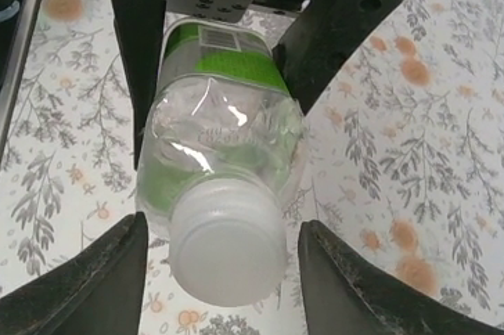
Determine if the end effector, advanced 2 centimetres along its pointing direction, would still be short of the bottle. Yes or no?
Answer: yes
how far from the cap are the gripper tips right now
Answer: 1.0 centimetres
